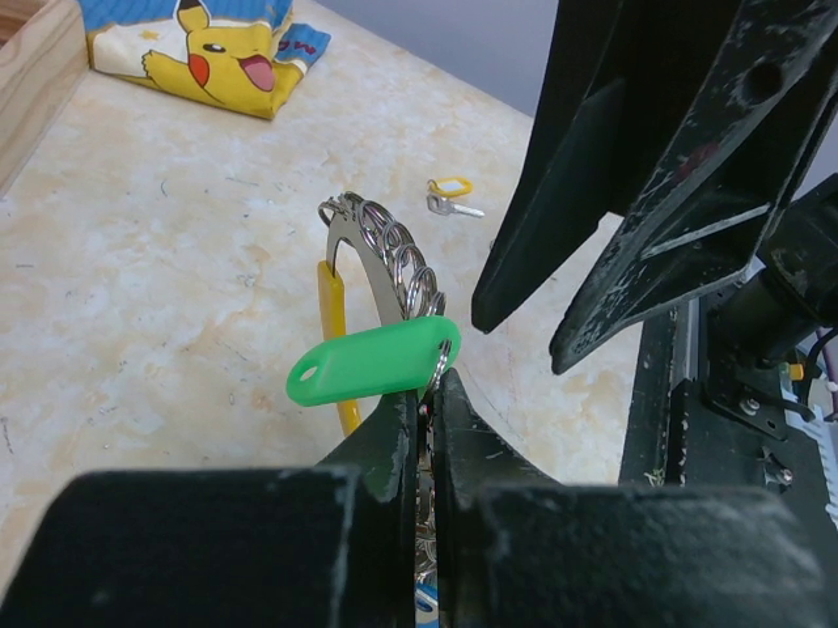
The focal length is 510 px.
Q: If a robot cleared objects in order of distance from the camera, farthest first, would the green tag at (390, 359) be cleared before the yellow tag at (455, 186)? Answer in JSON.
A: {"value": "no"}
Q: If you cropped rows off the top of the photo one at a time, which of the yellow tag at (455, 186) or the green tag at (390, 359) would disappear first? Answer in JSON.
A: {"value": "the yellow tag"}
